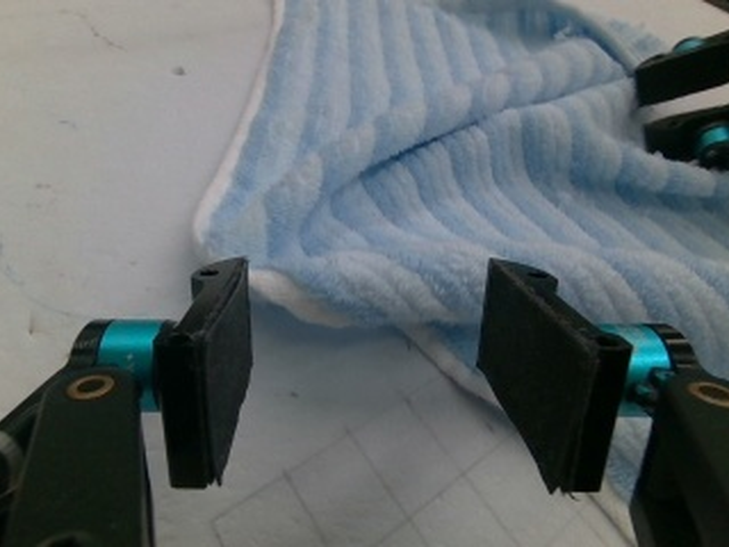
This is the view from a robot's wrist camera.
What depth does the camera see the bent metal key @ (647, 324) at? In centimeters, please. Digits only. bent metal key not visible
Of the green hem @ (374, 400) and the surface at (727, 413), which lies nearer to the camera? not in the image
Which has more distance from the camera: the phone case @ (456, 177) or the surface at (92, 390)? phone case not found
Please report the distance between the lens and the surface at (497, 162). In centimeters, please. Digits only. 20.4
Point to the white hem. (292, 299)
Can you tell how far the surface at (351, 87) is from the camera? In centimeters, please. Digits only. 22.9
